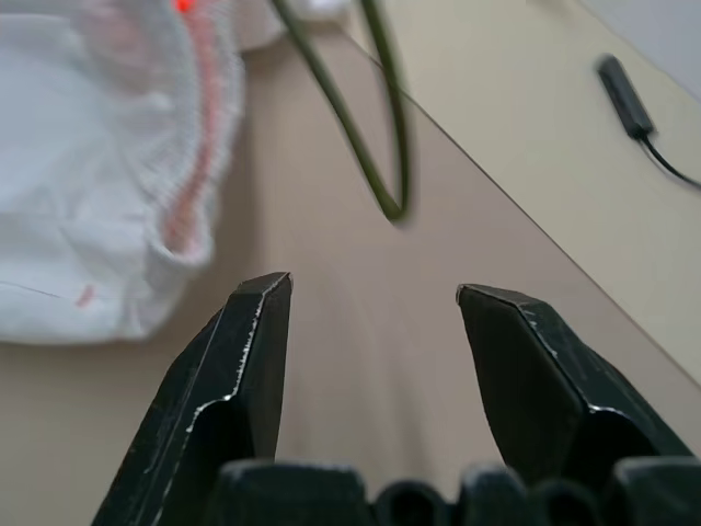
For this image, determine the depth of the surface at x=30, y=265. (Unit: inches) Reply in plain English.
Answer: The surface at x=30, y=265 lies at roughly 7.2 in from the camera.
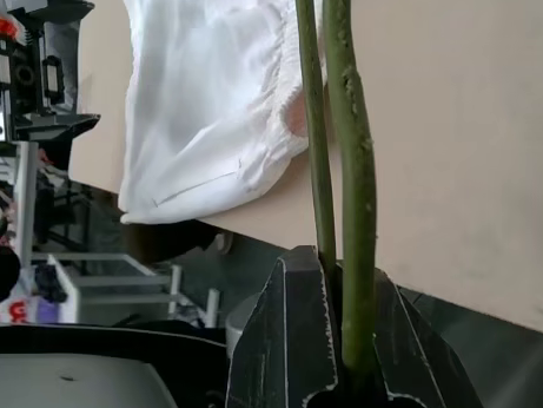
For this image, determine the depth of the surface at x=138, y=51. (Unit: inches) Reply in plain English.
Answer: The surface at x=138, y=51 lies at roughly 17.5 in from the camera.
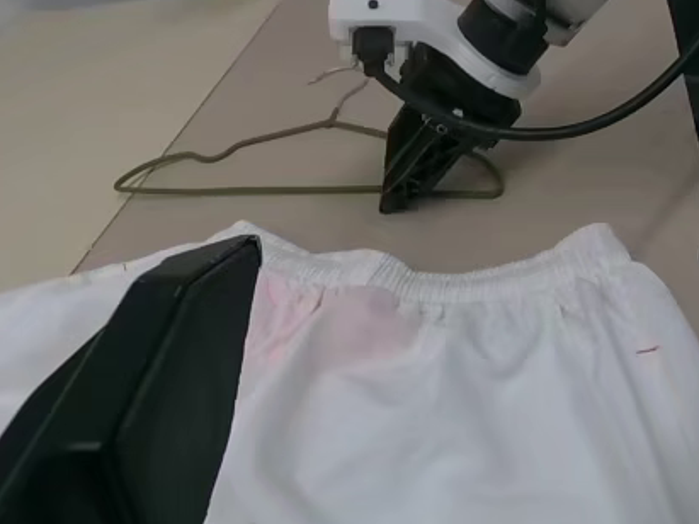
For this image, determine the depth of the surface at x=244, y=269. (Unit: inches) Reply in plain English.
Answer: The surface at x=244, y=269 lies at roughly 3.9 in from the camera.
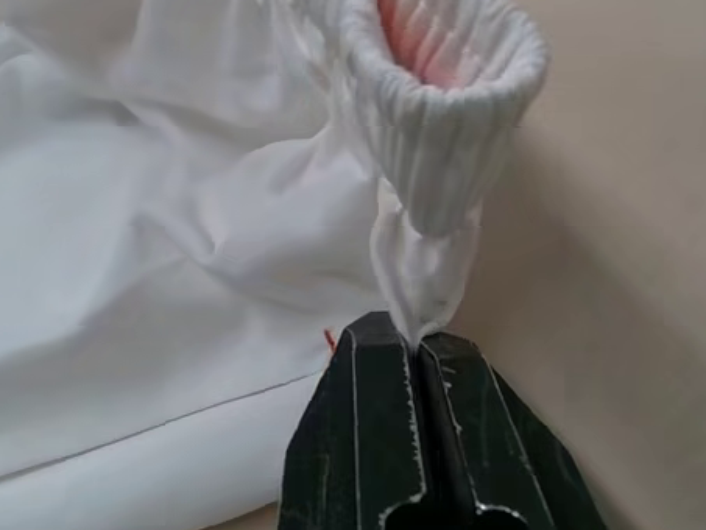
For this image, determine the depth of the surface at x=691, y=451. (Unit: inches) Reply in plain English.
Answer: The surface at x=691, y=451 lies at roughly 3.4 in from the camera.
